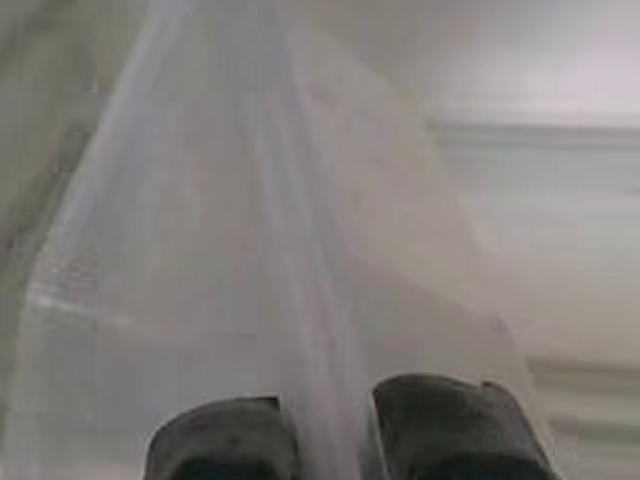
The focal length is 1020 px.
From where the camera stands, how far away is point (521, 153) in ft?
1.519

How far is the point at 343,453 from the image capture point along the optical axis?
8.1cm

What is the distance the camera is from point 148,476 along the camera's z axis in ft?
0.246

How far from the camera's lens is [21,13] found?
1.274ft
